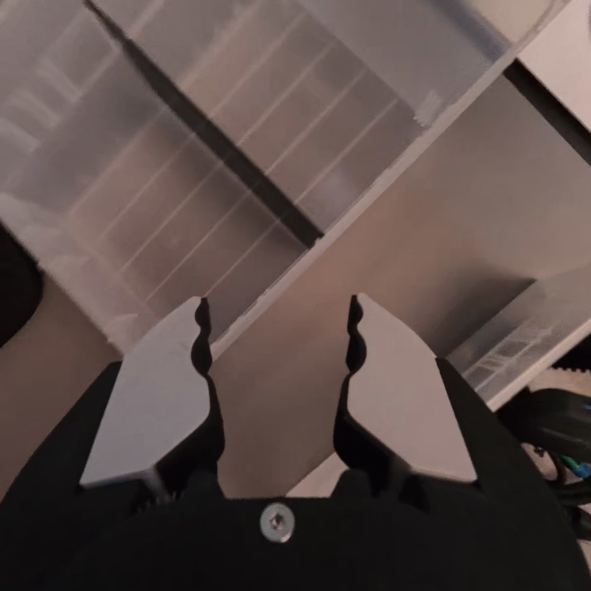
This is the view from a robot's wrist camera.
(1) Give me the depth of point (137, 367). Measure in cm. Reply in plain English.
Solution: That's 8.4 cm.
(2) I'd like the distance from the camera to point (116, 502). Measure in cm. Reply in plain English.
Solution: It's roughly 5.2 cm from the lens.
(3) Estimate, in the real 3D scene, the distance from point (317, 23) to point (497, 232). Measure in cm. Reply in plain English.
Solution: That's roughly 21.9 cm.
